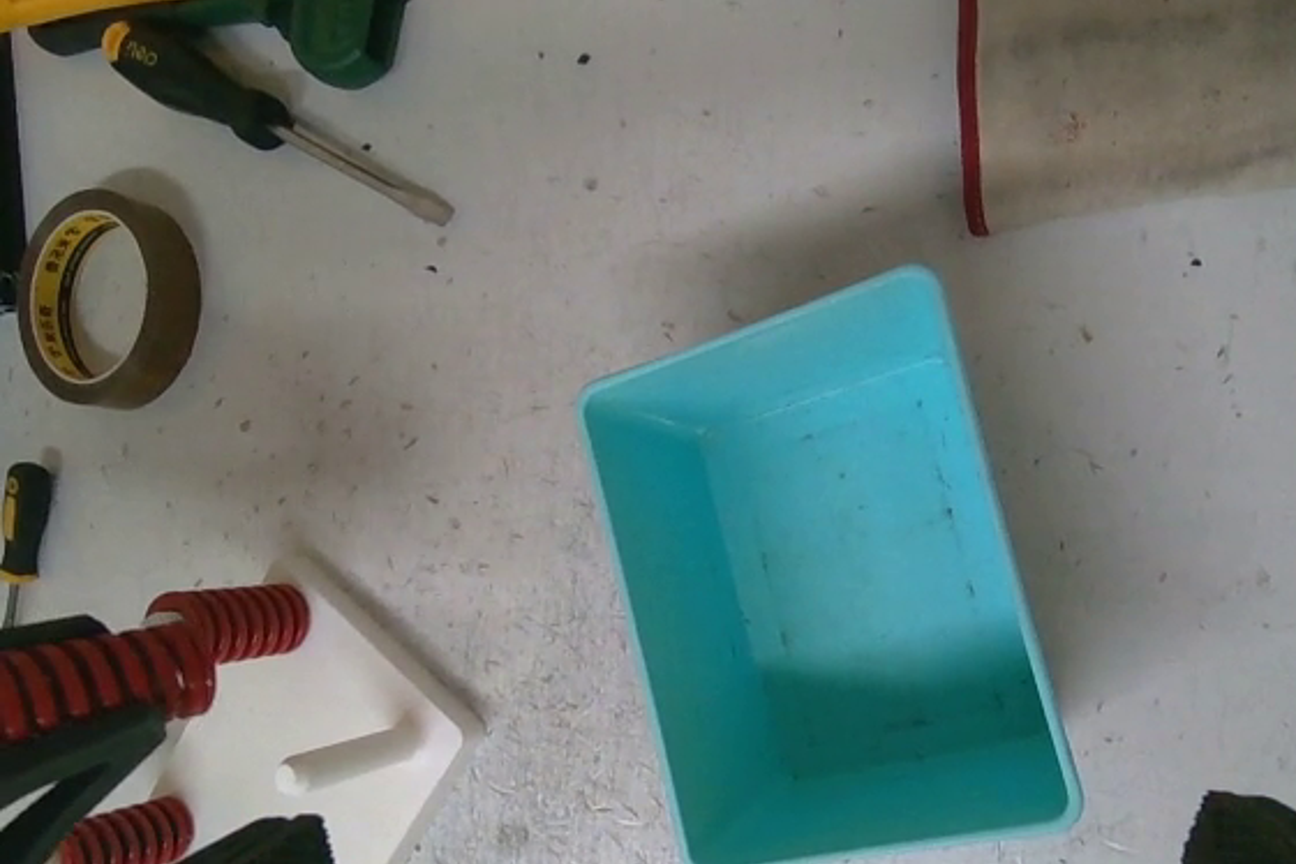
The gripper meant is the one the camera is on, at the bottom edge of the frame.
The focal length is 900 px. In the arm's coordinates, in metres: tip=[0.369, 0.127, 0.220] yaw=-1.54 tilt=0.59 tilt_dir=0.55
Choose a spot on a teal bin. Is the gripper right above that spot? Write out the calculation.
Teal bin: at (848, 689)
Where the gripper would land: (952, 664)
Offset right in the picture: about -0.034 m
Offset up in the picture: about -0.009 m
Picture right, in the arm's axes = (cos(yaw), sin(yaw)) = (cos(-1.54), sin(-1.54)) = (0.031, -1.000)
Picture up, in the arm's axes = (-sin(yaw), cos(yaw)) = (1.000, 0.031)
Move = offset right * picture right + offset up * picture up = -0.034 * (0.031, -1.000) + (-0.009) * (1.000, 0.031) = (-0.010, 0.034) m
Target = tip + move = (0.369, 0.127) + (-0.010, 0.034) = (0.359, 0.161) m
Distance to move = sqrt((-0.010)^2 + 0.034^2) = 0.035 m
Lined up (within 0.02 m)? 0.035 >= 0.02, so no
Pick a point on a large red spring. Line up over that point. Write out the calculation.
Large red spring: at (109, 846)
Where the gripper would land: (952, 664)
Offset right in the picture: about -0.336 m
Offset up in the picture: about -0.081 m
Picture right, in the arm's axes = (cos(yaw), sin(yaw)) = (cos(-1.54), sin(-1.54)) = (0.031, -1.000)
Picture up, in the arm's axes = (-sin(yaw), cos(yaw)) = (1.000, 0.031)
Move = offset right * picture right + offset up * picture up = -0.336 * (0.031, -1.000) + (-0.081) * (1.000, 0.031) = (-0.091, 0.333) m
Target = tip + move = (0.369, 0.127) + (-0.091, 0.333) = (0.278, 0.460) m
Distance to move = sqrt((-0.091)^2 + 0.333^2) = 0.345 m
Lined up before moving (within 0.02 m)? 0.345 >= 0.02, so no
